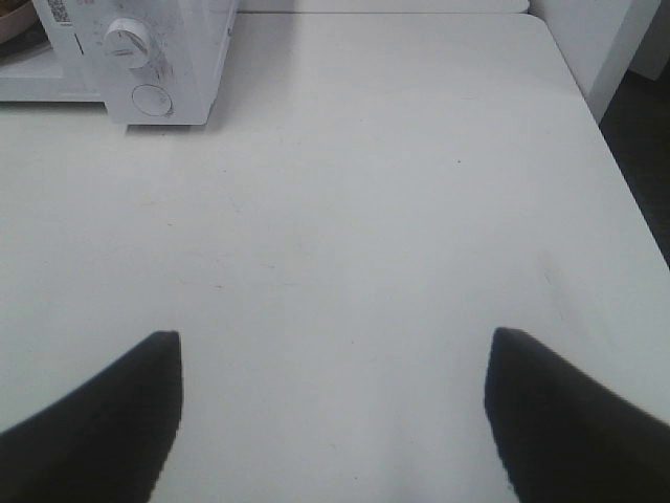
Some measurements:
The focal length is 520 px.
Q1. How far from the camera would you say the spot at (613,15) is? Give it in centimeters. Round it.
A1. 51 cm.

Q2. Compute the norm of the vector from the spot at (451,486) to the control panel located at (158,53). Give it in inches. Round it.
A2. 16 in.

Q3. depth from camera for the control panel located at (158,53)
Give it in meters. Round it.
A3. 0.46 m.

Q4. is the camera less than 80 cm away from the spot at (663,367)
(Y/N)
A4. Y.

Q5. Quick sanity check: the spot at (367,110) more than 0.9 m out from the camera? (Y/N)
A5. N.

